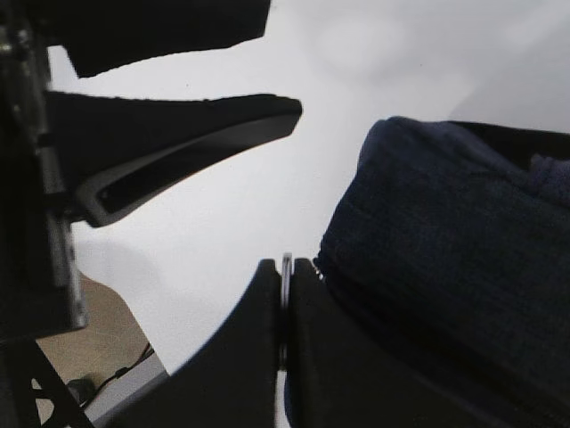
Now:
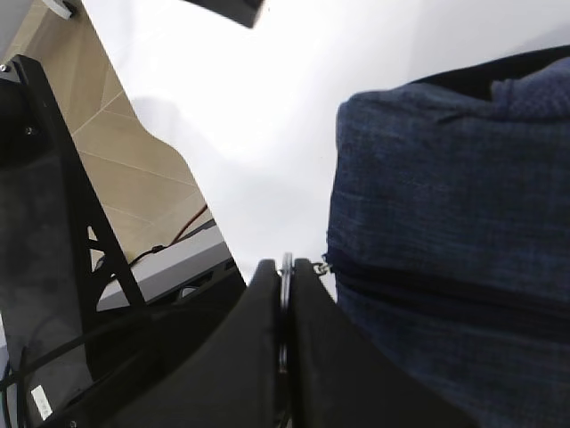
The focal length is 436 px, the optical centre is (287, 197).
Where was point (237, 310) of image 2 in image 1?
on the gripper
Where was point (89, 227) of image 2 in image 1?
[33, 379]
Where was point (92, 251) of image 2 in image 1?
[37, 400]
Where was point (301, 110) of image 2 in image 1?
[229, 236]
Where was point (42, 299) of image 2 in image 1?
out of view
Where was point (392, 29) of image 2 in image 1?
[299, 156]
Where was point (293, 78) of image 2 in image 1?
[218, 207]
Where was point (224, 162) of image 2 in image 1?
[162, 296]
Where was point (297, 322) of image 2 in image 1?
on the gripper
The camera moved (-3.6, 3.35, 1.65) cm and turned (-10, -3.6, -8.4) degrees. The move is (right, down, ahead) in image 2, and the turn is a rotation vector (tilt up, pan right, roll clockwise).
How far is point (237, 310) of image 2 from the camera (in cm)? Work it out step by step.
In image 1: it moves with the camera, so can't triangulate
Estimated depth ≈ 9.0 cm
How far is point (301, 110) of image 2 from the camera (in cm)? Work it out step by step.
In image 1: (229, 236)
Lens distortion: small
Corrected for the turn = (229, 236) rotated by (10, 3.6, 8.4) degrees = (257, 153)
Parallax in x = 257 - 301 = -44 px
Pixels from centre = 257 - 287 = -30 px
Depth = (focal length · move right - pixels from centre · move ahead) / parallax = (436 · (-3.6) - (-30) · 1.65) / (-44) = (-1569.6 - (-49.5)) / (-44) = -1520.1 / (-44) = 34.5 cm
